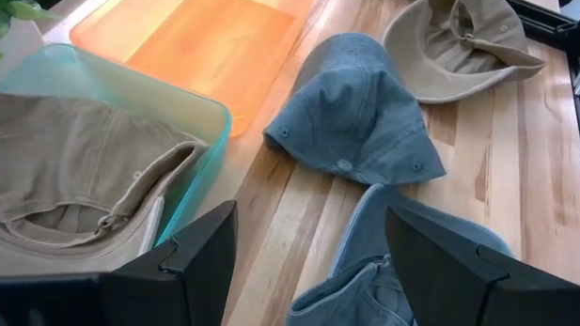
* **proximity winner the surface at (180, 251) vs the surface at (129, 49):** the surface at (180, 251)
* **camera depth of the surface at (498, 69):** 48.0 centimeters
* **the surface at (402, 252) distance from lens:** 9.3 centimeters
